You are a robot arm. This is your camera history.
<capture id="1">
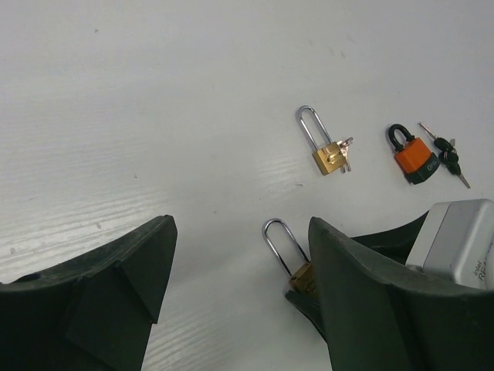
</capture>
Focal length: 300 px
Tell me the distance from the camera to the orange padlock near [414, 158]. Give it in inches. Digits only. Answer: 13.7
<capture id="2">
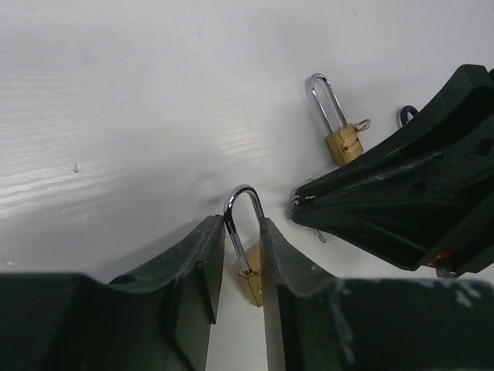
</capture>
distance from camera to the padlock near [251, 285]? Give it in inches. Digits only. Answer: 6.9
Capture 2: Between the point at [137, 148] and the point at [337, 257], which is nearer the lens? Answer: point at [137, 148]
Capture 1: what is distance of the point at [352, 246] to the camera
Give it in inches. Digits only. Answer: 4.0
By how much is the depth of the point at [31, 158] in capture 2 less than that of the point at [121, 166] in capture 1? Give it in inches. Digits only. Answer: 4.1
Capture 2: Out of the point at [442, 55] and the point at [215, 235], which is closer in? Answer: point at [215, 235]
